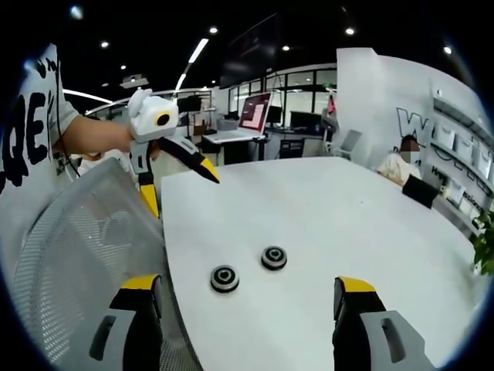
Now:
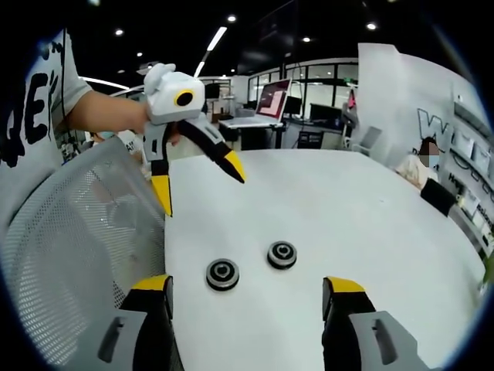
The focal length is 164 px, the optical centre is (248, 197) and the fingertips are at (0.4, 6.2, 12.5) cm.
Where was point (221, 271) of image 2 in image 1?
[223, 276]
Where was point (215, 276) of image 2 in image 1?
[219, 280]
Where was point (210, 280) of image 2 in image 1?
[214, 284]
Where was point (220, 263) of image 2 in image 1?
[222, 269]
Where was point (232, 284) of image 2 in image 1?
[233, 286]
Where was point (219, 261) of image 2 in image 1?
[221, 267]
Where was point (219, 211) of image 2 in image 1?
[212, 222]
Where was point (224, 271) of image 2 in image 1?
[226, 276]
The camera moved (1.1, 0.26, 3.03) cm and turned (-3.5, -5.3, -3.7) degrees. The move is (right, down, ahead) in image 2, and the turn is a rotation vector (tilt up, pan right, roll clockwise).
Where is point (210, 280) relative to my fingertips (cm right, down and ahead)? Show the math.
Match in image 1: (214, 284)
Lens distortion: large, but it has little effect on this depth
Without the rotation = (214, 284) rotated by (3.5, 5.3, 3.7) degrees = (225, 269)
Parallax in x = 225 - 210 = 15 px
Pixels from centre = 225 - 248 = -23 px
Depth = (focal length · move right - pixels from centre · move ahead) / parallax = (164 · 1.1 - (-23) · 3.03) / 15 = (180.4 - (-69.69)) / 15 = 250.09 / 15 = 16.7 cm
Right of the camera ≈ -4.4 cm
Down from the camera ≈ 9.6 cm
Offset = (right, down, depth) - fingertips = (-4.4, 9.6, 16.7) - (0.4, 6.2, 12.5) = (-4.8, 3.4, 4.2) cm
Would closing now pinch that exact spot? no
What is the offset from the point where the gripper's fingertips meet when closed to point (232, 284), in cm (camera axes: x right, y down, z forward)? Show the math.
Match in image 1: (233, 286)
Lens distortion: too large to triangulate
Depth ≈ 17.8 cm
Right of the camera ≈ -1.9 cm
Down from the camera ≈ 10.5 cm
Offset = (right, down, depth) - fingertips = (-1.9, 10.5, 17.8) - (0.4, 6.2, 12.5) = (-2.3, 4.3, 5.3) cm
Would closing now pinch that exact spot? no
